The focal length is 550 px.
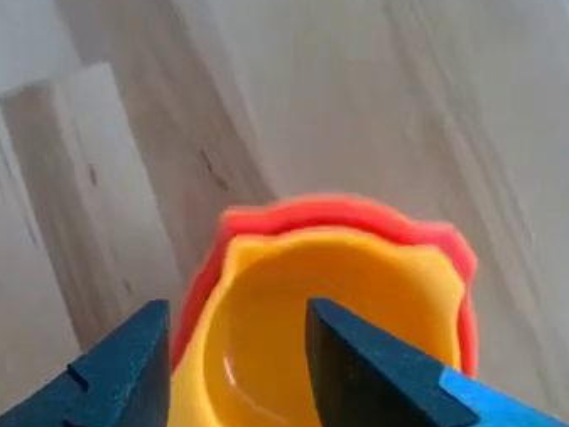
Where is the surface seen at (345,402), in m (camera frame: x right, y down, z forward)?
(0.009, 0.029, 0.087)

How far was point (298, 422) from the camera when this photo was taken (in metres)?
0.166

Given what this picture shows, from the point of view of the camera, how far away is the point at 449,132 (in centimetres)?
22.7

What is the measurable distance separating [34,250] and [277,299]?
95mm

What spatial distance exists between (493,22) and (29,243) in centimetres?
20.0

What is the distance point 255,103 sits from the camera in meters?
0.213

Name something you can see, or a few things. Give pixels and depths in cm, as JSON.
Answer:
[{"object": "orange cup", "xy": [436, 252], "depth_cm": 15.7}, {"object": "yellow cup", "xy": [276, 370], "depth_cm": 16.9}]

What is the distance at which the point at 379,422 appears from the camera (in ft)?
0.251

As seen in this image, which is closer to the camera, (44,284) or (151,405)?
(151,405)

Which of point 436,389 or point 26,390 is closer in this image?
point 436,389

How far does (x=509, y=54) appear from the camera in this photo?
23.5 cm

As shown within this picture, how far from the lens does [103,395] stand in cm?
6.3

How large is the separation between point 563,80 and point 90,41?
0.186 meters

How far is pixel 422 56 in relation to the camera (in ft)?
0.747

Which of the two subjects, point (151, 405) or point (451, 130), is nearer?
point (151, 405)

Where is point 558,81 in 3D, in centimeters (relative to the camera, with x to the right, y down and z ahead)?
(10.6, -5.2, 23.7)

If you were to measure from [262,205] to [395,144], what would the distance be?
0.057 m

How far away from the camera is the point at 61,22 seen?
0.661ft
